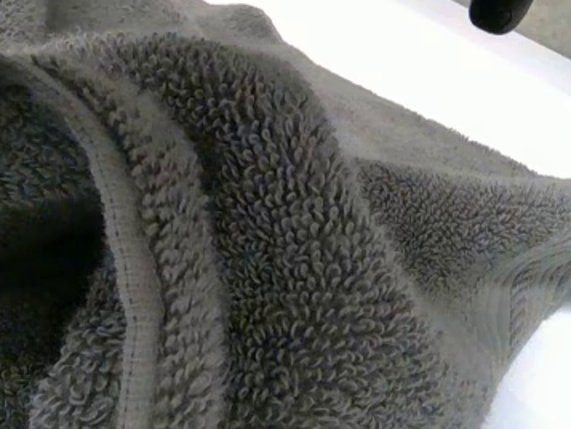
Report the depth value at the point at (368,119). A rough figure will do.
Depth: 314 millimeters.
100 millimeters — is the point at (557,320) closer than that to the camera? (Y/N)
N
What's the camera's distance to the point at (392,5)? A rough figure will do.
The point at (392,5) sits about 636 millimeters away.
